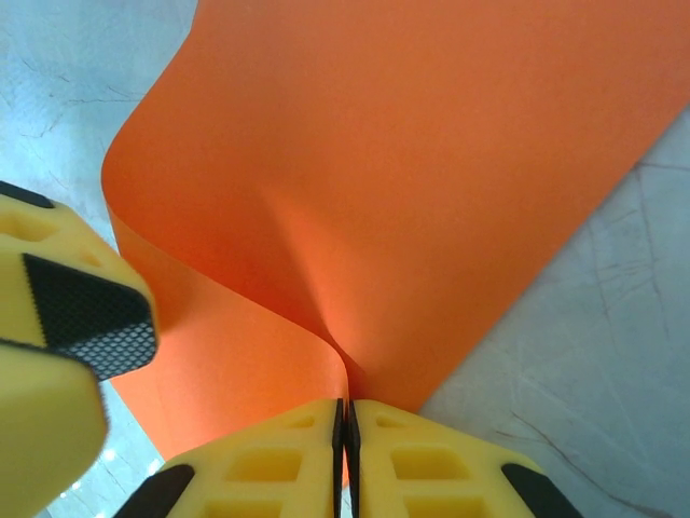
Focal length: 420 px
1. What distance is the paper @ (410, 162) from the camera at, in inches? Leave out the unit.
2.9
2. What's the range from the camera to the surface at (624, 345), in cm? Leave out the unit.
6.1
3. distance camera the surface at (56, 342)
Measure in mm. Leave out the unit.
77
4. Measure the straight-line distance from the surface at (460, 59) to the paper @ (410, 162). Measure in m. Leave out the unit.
0.018
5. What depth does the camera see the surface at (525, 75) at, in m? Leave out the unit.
0.061
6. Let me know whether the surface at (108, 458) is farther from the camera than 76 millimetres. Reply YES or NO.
YES
